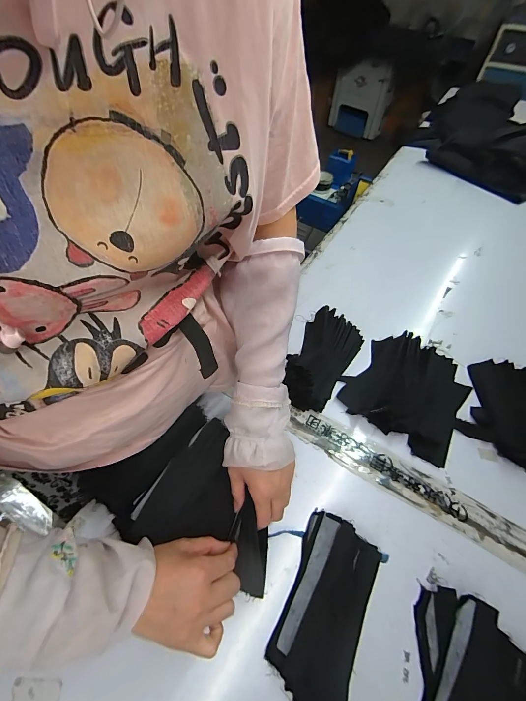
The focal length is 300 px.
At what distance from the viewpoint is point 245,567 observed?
374 millimetres

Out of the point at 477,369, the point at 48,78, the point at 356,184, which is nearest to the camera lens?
the point at 48,78

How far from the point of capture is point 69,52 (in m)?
0.156

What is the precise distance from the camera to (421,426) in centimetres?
51.9

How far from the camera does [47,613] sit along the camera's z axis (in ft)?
0.805

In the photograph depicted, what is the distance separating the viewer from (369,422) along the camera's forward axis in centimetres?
55.0

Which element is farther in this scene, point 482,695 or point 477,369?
point 477,369

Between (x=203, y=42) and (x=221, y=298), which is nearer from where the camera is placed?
(x=203, y=42)

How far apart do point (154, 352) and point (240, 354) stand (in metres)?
0.120

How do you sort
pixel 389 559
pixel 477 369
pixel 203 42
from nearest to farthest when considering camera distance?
pixel 203 42 < pixel 389 559 < pixel 477 369

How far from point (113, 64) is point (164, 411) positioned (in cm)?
31.9

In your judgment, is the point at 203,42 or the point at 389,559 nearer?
the point at 203,42

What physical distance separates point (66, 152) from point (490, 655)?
624mm

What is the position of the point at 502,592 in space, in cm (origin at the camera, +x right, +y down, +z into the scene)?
(33.6, 33.9, 41.9)

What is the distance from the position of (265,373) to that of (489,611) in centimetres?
40.2

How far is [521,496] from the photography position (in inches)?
19.31

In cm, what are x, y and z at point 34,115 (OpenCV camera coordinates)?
(-12.2, -12.6, 16.0)

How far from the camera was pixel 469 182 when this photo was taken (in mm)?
1049

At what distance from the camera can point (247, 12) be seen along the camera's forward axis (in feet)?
0.591

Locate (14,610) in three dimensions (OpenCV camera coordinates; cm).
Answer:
(-18.9, 19.8, 22.8)

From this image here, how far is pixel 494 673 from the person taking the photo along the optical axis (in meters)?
0.337

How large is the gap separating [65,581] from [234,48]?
1.393ft

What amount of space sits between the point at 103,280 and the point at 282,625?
1.515ft
